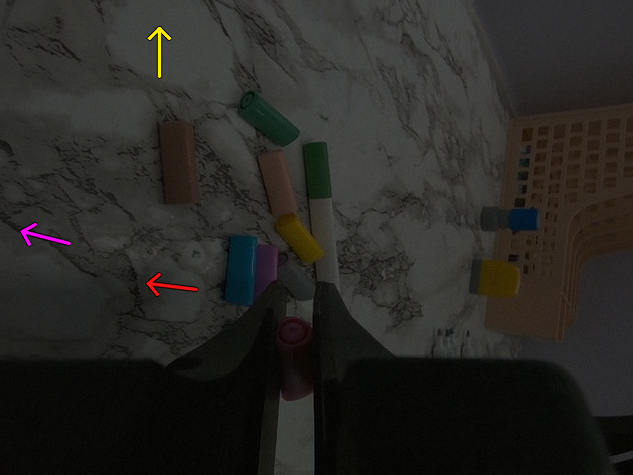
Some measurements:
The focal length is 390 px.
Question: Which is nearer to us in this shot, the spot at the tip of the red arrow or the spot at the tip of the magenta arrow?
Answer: The spot at the tip of the magenta arrow

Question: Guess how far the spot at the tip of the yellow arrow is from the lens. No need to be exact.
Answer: About 6 inches

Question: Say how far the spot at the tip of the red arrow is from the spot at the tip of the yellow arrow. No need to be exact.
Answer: About 4 inches

